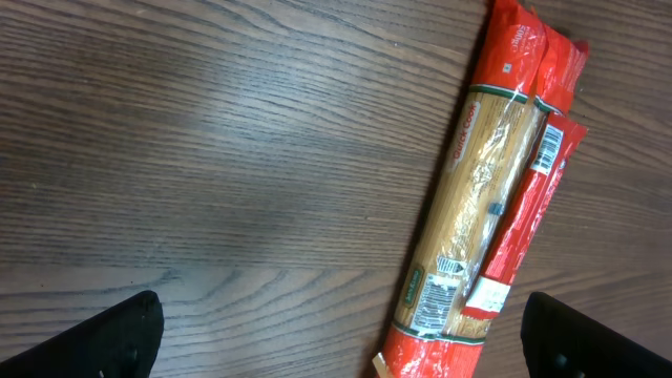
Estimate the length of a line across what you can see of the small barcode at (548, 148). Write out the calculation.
Actual size ≈ 3.2 cm
Endpoints: (540, 171), (556, 128)
Size in the image = √((556 − 540)² + (171 − 128)²) = 46 px
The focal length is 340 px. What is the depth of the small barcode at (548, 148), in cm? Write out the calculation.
Distance from the camera = focal length × actual size ÷ size in the image = 340 × 3.2 ÷ 46 = 23.7 cm
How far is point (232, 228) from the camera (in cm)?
21.0
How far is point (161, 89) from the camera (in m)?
0.180
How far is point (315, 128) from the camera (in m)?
0.215
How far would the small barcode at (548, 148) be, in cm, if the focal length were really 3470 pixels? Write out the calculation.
Distance from the camera = focal length × actual size ÷ size in the image = 3470 × 3.2 ÷ 46 = 241.4 cm
